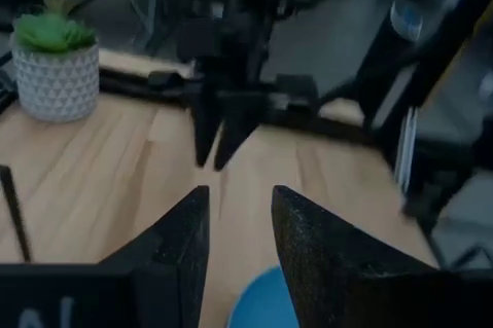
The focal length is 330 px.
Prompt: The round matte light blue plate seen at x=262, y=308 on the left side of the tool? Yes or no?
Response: no

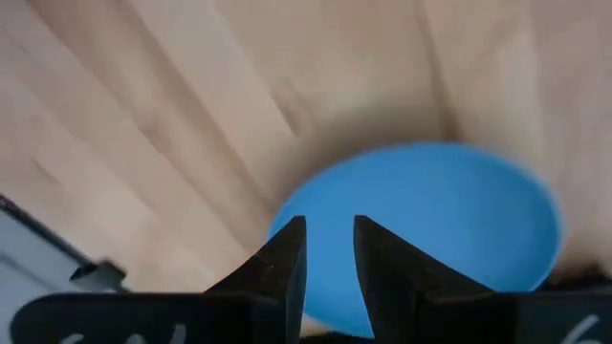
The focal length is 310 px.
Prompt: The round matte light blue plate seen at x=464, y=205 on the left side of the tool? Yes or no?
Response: no

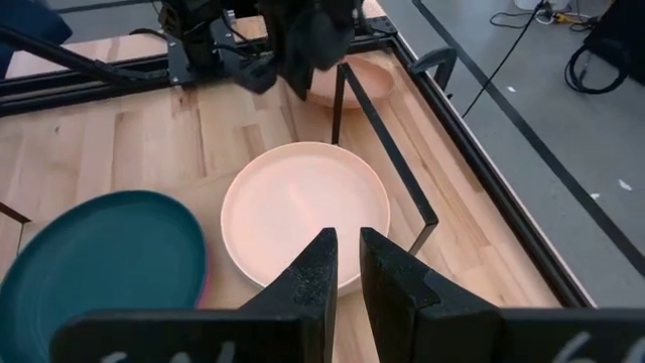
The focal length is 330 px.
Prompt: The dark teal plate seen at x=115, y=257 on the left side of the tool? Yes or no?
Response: yes

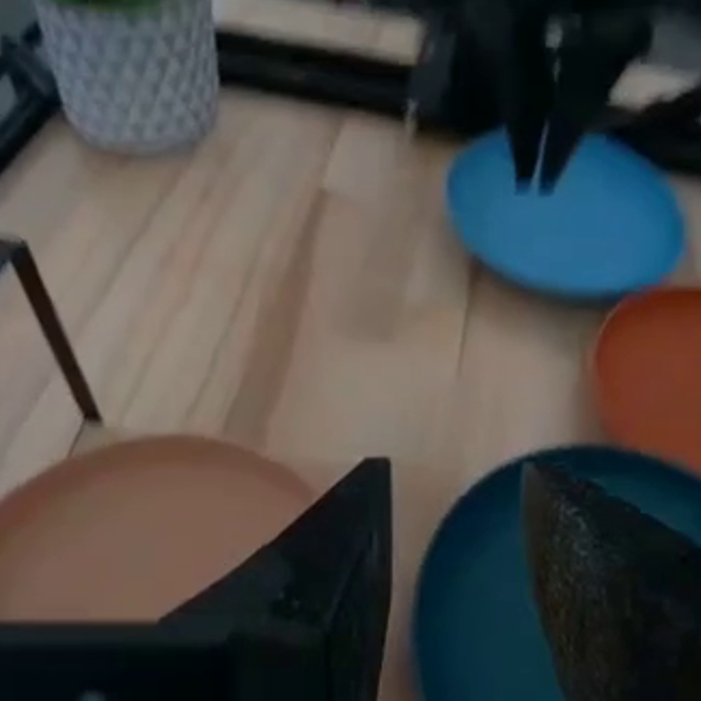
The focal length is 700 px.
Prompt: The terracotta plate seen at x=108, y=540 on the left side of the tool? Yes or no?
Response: yes

